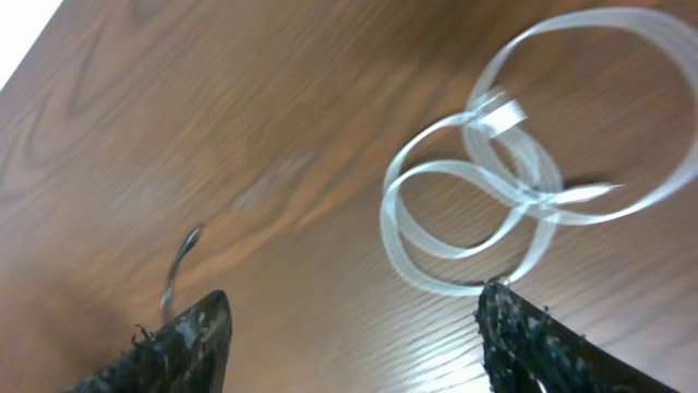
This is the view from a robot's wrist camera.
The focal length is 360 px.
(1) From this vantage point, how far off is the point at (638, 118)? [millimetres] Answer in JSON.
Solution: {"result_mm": 190}
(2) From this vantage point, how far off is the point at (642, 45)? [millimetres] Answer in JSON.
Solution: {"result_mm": 188}
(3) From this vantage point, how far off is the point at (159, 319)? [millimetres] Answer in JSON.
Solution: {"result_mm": 350}
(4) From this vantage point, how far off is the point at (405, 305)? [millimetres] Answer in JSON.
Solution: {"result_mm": 249}
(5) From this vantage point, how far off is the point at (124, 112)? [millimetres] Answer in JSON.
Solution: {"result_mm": 353}
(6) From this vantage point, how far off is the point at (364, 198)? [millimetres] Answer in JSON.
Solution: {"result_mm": 256}
